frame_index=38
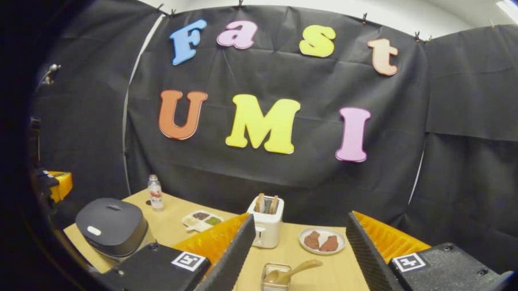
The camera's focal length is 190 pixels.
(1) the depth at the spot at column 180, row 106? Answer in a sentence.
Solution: I'd say 1016 millimeters.
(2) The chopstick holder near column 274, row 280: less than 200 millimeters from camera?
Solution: no
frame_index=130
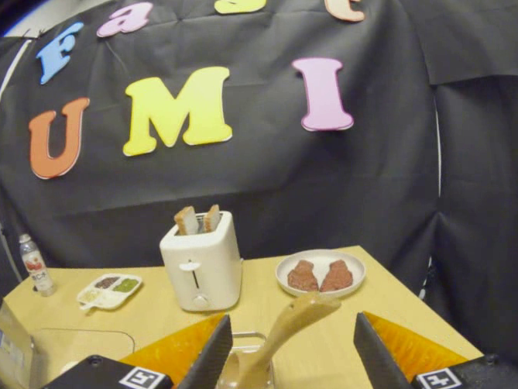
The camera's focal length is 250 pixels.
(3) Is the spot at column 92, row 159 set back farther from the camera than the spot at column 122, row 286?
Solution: yes
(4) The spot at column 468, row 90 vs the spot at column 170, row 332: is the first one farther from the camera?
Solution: yes
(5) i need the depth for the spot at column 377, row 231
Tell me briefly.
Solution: Approximately 771 millimeters.
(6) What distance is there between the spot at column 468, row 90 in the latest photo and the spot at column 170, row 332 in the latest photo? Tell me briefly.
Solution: Somewhere around 1138 millimeters.
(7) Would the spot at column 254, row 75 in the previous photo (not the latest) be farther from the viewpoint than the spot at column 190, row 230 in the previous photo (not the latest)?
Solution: yes
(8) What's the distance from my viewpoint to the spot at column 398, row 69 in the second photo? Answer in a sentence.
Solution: Its depth is about 727 millimeters.
